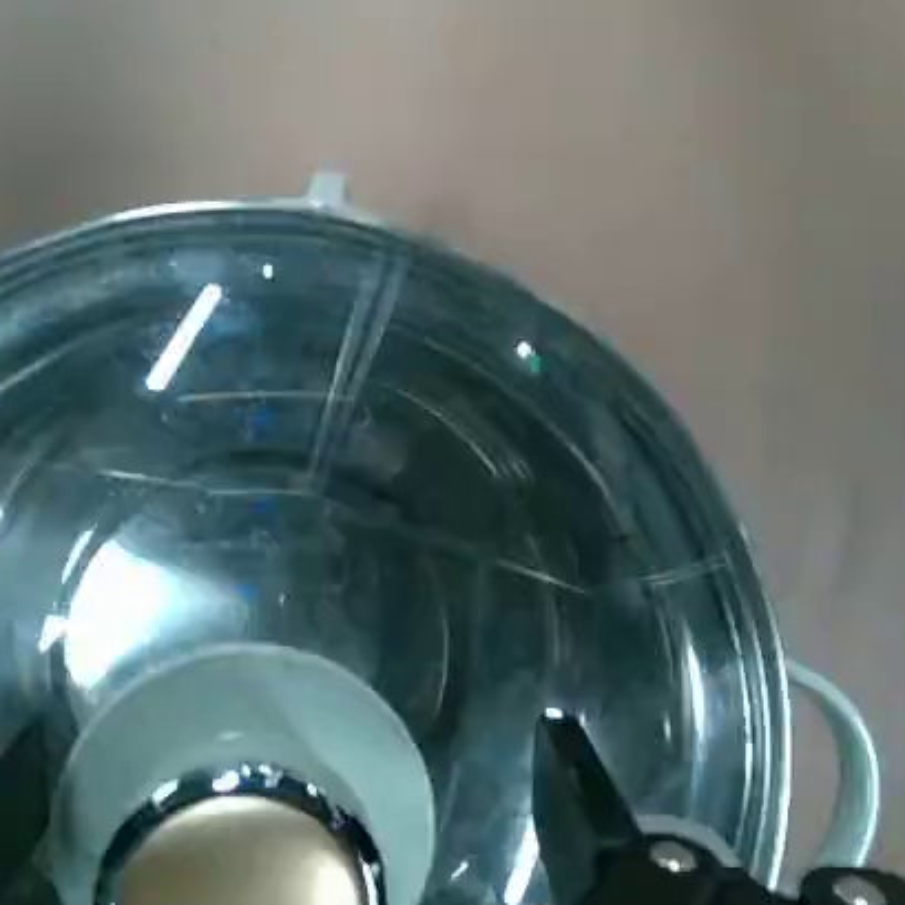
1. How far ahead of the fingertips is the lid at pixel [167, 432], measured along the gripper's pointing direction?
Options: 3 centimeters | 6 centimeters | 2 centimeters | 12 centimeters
6 centimeters
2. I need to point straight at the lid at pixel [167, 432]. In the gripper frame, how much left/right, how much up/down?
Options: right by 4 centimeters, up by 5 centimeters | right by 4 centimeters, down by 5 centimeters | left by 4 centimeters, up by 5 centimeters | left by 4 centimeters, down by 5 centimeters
left by 4 centimeters, up by 5 centimeters
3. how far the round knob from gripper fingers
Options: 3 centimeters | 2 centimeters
3 centimeters
